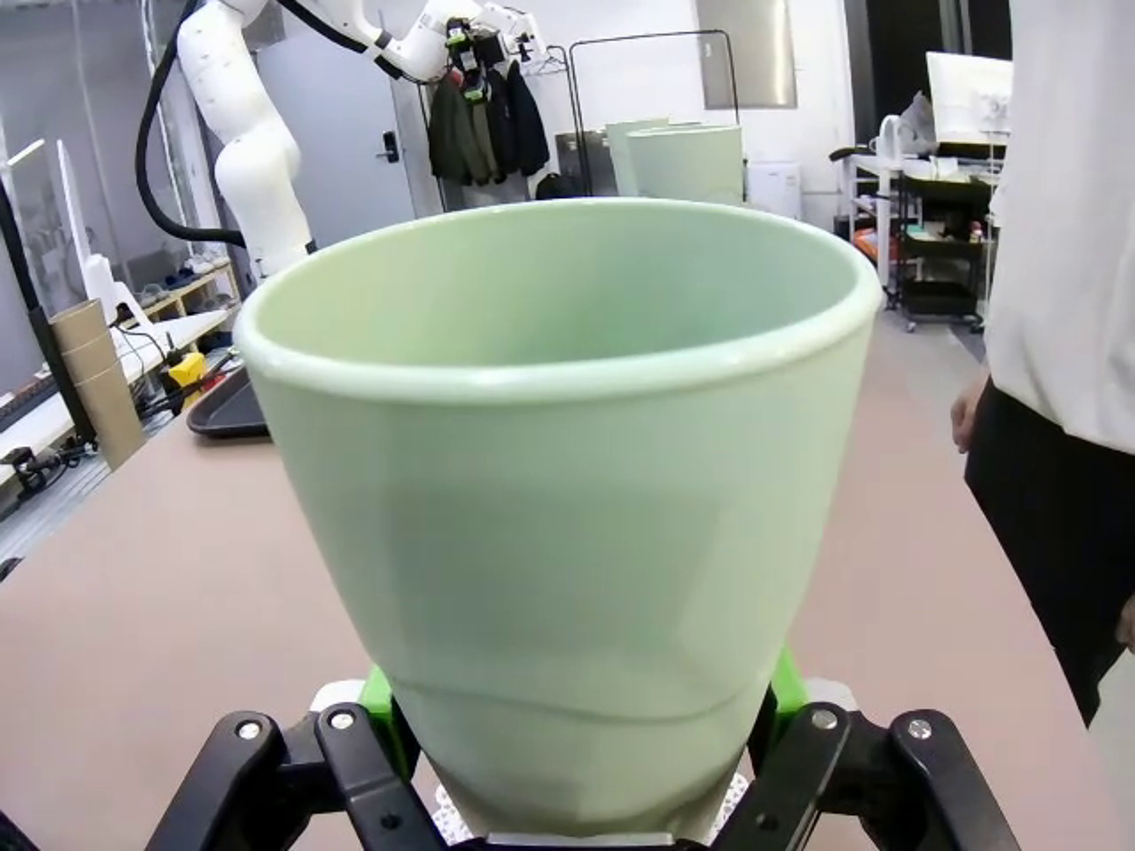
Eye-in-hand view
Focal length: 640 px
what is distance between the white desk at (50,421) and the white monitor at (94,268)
Roughly 29.1 cm in a straight line.
